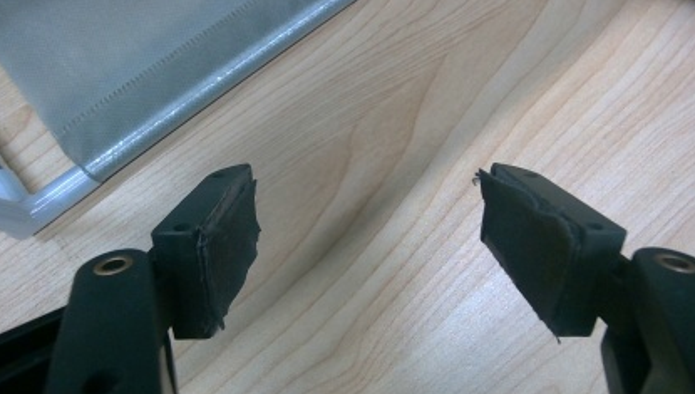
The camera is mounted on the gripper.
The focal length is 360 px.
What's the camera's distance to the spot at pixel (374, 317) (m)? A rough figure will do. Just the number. 0.14
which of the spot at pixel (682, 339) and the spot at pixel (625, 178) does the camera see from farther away spot at pixel (625, 178)
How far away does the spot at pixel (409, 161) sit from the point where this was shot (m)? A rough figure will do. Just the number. 0.16
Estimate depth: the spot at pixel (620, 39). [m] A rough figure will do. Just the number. 0.17
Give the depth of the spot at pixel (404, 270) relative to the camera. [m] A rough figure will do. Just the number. 0.15
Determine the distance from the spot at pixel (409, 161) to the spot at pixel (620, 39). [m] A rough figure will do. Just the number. 0.12
